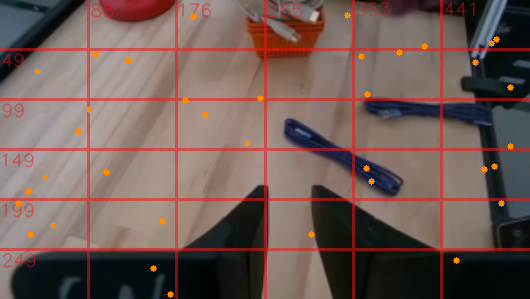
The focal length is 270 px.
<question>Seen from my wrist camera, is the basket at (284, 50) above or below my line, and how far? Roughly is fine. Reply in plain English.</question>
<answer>Target offset 6cm up.</answer>
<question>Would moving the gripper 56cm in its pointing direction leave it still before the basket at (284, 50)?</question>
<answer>No</answer>
